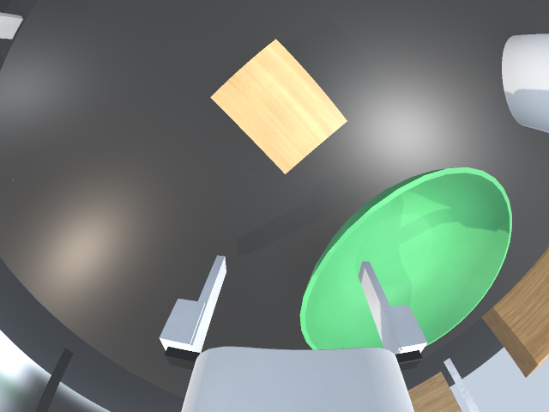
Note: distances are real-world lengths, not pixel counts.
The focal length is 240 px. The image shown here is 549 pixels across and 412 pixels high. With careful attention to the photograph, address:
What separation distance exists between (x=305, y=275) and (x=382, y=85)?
147 mm

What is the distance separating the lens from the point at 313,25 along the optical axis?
0.363 ft

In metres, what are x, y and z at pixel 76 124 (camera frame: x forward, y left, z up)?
(0.124, 0.141, 0.057)

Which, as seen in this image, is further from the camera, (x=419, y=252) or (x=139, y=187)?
(x=419, y=252)

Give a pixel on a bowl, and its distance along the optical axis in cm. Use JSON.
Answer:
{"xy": [411, 257], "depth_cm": 17.7}

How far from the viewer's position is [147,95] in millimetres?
122

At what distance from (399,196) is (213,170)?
12.1cm

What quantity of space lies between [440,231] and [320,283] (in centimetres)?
11.3

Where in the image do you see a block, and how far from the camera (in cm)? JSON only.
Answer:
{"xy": [279, 106], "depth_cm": 11.0}

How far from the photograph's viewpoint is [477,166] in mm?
149

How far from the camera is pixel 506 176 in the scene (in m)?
0.154

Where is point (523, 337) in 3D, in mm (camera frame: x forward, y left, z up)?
(451, -935, -505)

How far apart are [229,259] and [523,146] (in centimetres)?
29.9

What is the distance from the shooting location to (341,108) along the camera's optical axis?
13.2cm

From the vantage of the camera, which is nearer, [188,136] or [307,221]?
[188,136]

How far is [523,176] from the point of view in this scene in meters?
0.155

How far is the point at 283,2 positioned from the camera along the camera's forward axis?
0.104 meters

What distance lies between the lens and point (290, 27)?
111 mm
